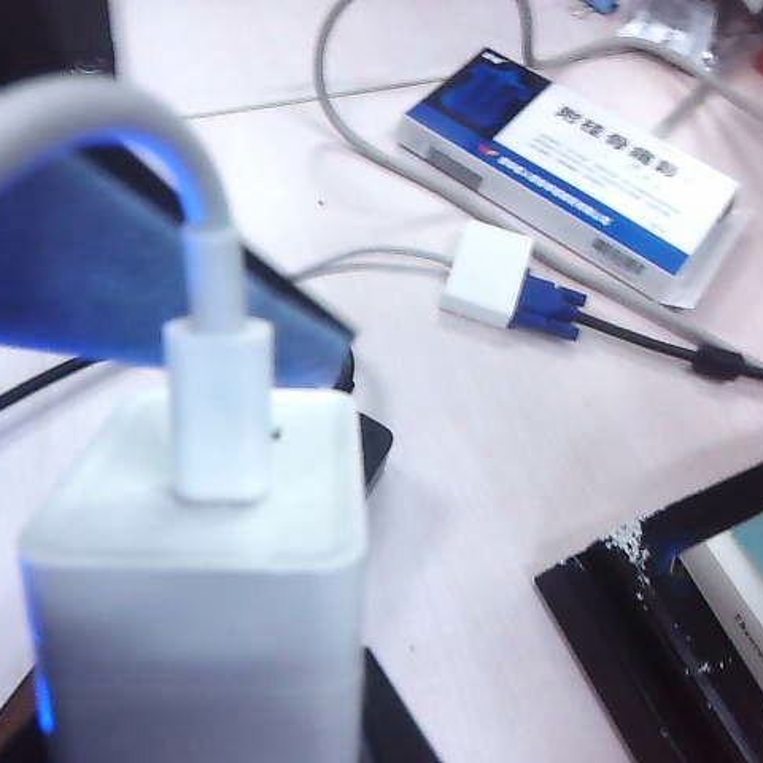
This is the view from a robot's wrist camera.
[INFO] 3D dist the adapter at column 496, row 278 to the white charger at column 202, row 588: 36.5 centimetres
